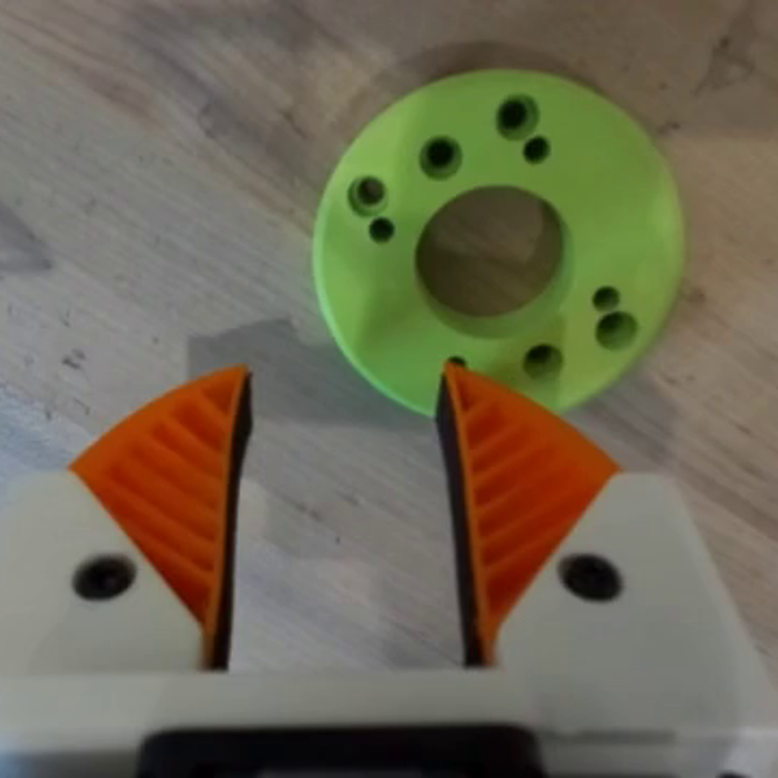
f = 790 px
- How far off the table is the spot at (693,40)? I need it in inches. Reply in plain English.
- Measured up from the table, the spot at (693,40) is at 0 inches.
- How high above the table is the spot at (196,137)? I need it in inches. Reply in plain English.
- The spot at (196,137) is 0 inches above the table.
